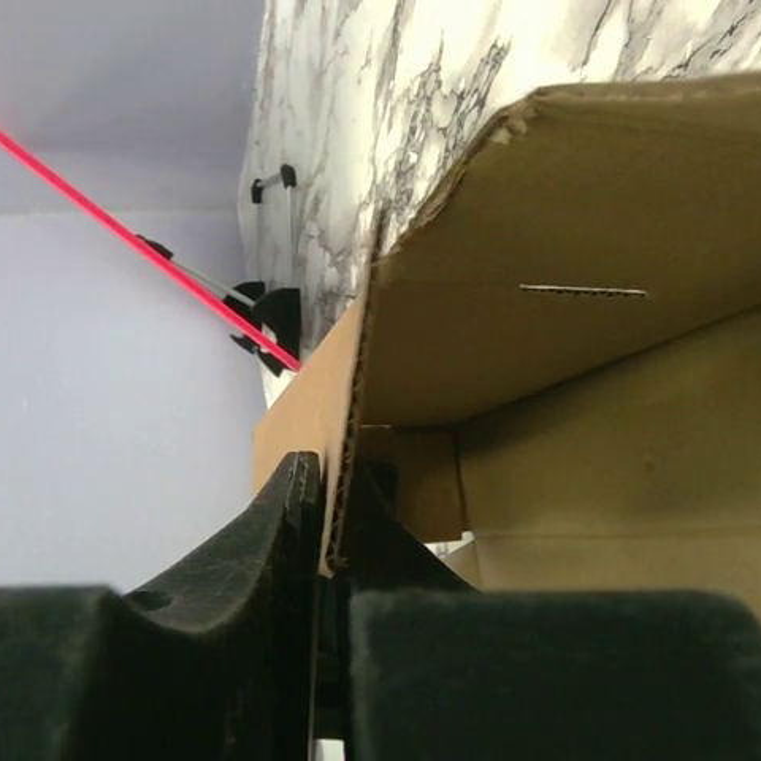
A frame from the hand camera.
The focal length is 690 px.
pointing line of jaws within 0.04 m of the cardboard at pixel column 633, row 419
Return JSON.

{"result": false}

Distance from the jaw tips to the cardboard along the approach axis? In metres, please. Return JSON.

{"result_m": 0.039}

